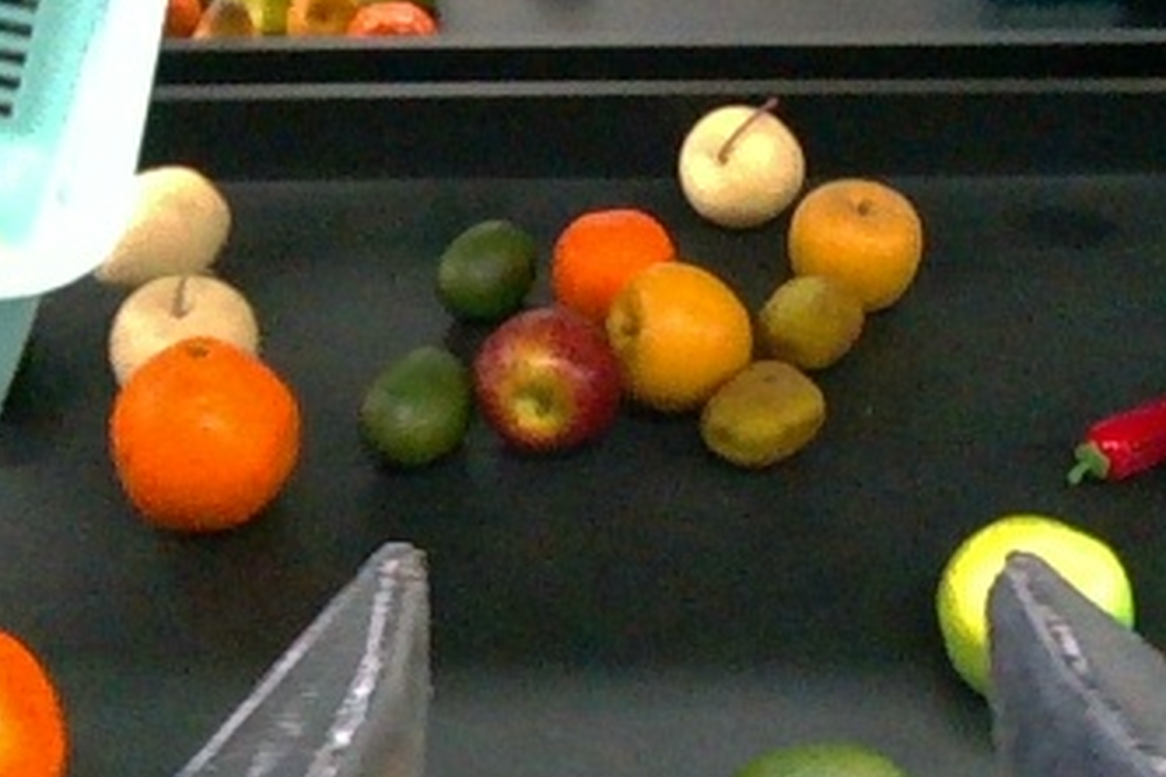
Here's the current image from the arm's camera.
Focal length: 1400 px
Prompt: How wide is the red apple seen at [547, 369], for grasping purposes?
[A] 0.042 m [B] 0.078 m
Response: B

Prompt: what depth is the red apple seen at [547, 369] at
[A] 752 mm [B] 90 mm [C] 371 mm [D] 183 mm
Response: A

